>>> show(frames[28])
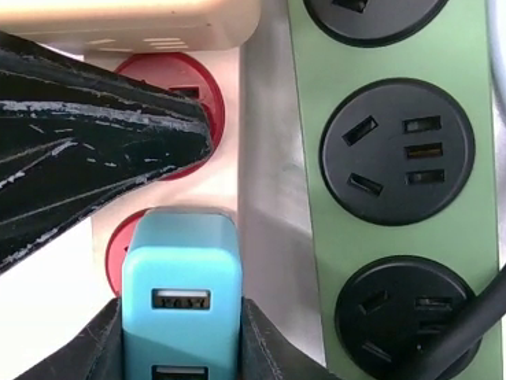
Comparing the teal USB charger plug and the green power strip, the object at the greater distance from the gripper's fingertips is the green power strip.
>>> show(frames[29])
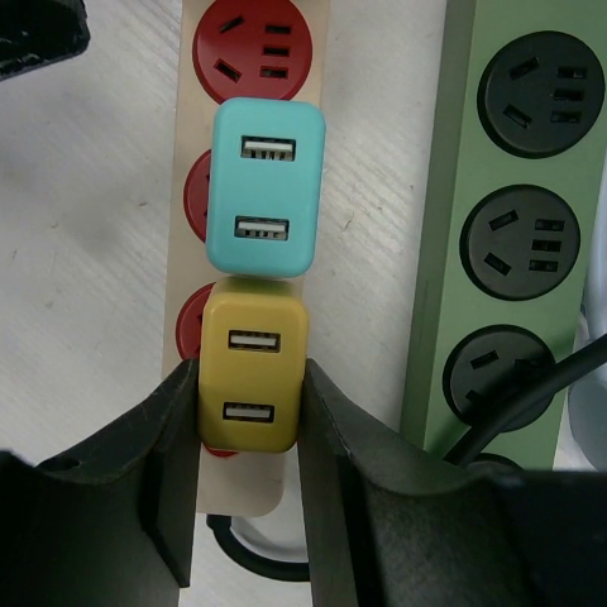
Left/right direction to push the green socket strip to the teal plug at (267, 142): left.
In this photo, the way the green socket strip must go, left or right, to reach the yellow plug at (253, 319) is left.
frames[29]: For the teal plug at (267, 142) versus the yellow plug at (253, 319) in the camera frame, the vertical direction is up.
